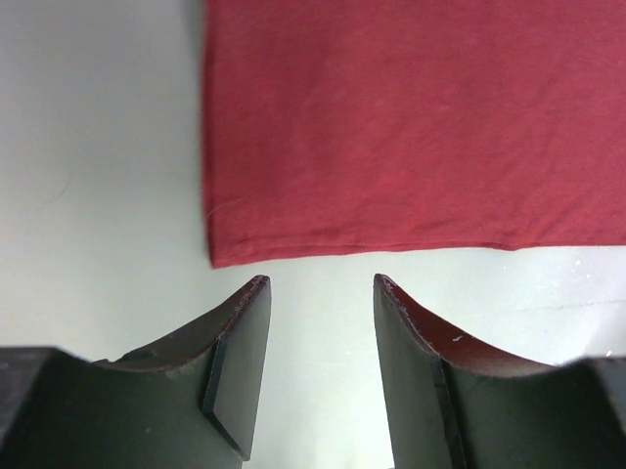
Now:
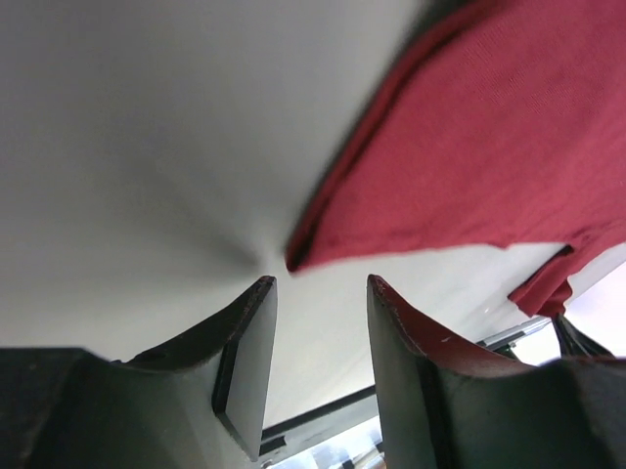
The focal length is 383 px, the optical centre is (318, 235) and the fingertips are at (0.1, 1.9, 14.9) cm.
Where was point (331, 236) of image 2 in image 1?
[237, 235]
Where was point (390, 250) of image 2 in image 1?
[323, 250]
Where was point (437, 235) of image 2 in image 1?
[375, 233]
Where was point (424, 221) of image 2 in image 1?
[349, 219]
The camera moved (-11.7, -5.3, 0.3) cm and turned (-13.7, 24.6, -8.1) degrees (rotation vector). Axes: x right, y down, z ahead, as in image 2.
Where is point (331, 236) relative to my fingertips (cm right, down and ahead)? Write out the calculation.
Match in image 1: (237, 235)
Lens distortion: small
Without the rotation = (237, 235) rotated by (13.7, -24.6, 8.1) degrees = (35, 101)
Shift in x = 35 - 331 = -296 px
Pixels from centre = 35 - 318 = -283 px
Depth = (focal length * move right - pixels from centre * move ahead) / shift = (383 * (-11.7) - (-283) * 0.3) / (-296) = (-4481.1 - (-84.9)) / (-296) = -4396.2 / (-296) = 14.9 cm
Right of the camera = (x - centre x) * depth / focal length = (331 - 318) * 14.9 / 383 = 0.5 cm
Down from the camera = (y - centre y) * depth / focal length = (236 - 235) * 14.9 / 383 = 0.0 cm
From the fingertips = (right, down, depth) - fingertips = (0.5, 0.0, 14.9) - (0.1, 1.9, 14.9) = (0.4, -1.9, 0.0) cm
Between the fingers? maybe
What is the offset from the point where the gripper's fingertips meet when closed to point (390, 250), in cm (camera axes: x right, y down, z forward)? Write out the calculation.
Match in image 1: (323, 250)
Lens distortion: small
Without the rotation = (323, 250) rotated by (13.7, -24.6, 8.1) degrees = (151, 141)
Shift in x = 151 - 390 = -239 px
Pixels from centre = 151 - 318 = -167 px
Depth = (focal length * move right - pixels from centre * move ahead) / shift = (383 * (-11.7) - (-167) * 0.3) / (-239) = (-4481.1 - (-50.1)) / (-239) = -4431 / (-239) = 18.5 cm
Right of the camera = (x - centre x) * depth / focal length = (390 - 318) * 18.5 / 383 = 3.5 cm
Down from the camera = (y - centre y) * depth / focal length = (250 - 235) * 18.5 / 383 = 0.7 cm
From the fingertips = (right, down, depth) - fingertips = (3.5, 0.7, 18.5) - (0.1, 1.9, 14.9) = (3.4, -1.2, 3.6) cm
Between the fingers? no
